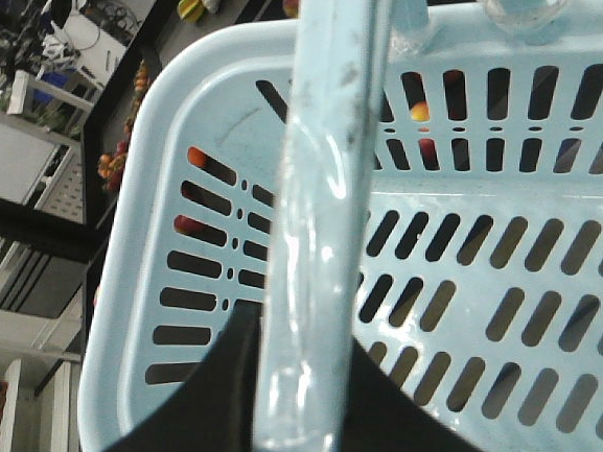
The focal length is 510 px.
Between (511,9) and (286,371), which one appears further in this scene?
(511,9)

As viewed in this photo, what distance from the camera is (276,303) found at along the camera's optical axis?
87mm

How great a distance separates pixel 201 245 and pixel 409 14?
15.1 centimetres

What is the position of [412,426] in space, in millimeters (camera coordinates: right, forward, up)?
(15, 72, -27)

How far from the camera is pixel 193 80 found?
0.220 m

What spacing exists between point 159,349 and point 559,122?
20.3 centimetres

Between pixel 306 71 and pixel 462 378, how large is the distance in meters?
0.248

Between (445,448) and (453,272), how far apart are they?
249 mm

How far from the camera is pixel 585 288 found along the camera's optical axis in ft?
0.918

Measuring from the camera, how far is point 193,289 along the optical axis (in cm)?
26.5

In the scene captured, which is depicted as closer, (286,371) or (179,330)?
(286,371)

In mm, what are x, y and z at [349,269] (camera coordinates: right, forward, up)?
(8, 87, -7)

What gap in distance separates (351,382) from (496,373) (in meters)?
0.234

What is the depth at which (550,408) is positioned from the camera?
27.7 centimetres

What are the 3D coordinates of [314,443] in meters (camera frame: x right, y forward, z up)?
(0.002, 0.077, -0.032)

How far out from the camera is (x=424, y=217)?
0.321 meters

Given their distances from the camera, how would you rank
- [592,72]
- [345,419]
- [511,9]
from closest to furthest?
1. [345,419]
2. [511,9]
3. [592,72]

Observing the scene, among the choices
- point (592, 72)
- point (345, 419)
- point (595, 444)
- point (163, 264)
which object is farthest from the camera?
point (595, 444)

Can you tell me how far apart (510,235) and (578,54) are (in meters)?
0.137

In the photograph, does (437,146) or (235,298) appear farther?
(235,298)

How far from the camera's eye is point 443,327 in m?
0.303

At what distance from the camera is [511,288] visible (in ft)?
0.965

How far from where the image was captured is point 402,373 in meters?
0.309
